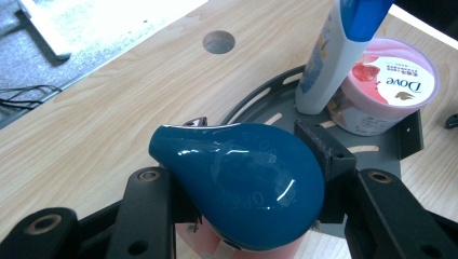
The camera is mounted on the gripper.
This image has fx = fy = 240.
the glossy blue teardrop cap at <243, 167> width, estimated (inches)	1.8
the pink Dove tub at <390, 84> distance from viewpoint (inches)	9.4
